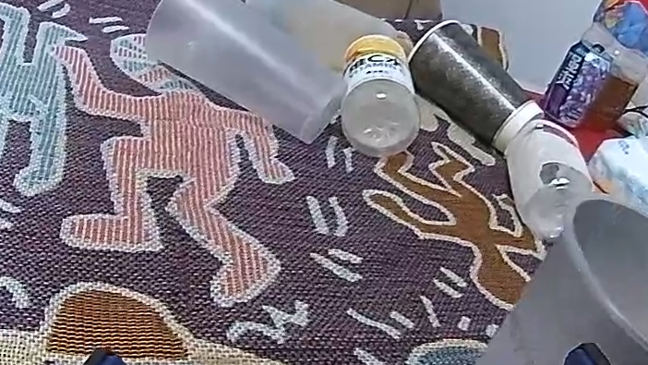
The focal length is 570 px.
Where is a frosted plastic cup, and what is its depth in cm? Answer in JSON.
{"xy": [207, 35], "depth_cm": 42.2}
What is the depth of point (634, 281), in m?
0.206
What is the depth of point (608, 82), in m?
0.724
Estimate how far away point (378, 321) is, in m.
0.325
